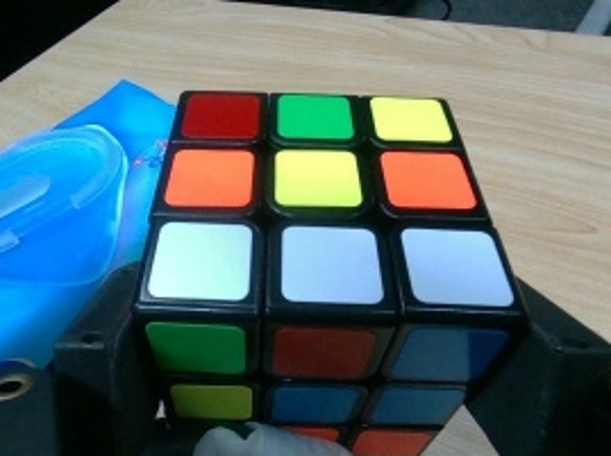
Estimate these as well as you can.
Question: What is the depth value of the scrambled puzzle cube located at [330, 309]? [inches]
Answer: 2.8

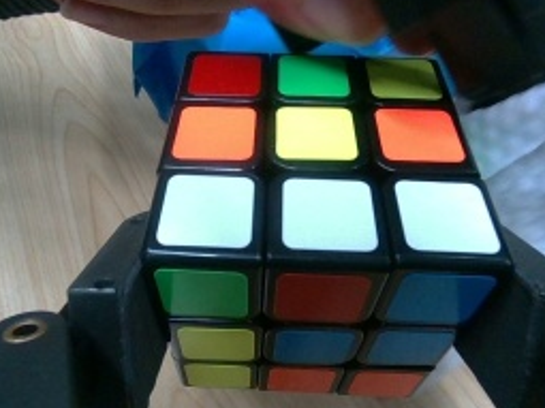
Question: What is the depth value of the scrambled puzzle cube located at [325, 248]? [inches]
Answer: 2.7

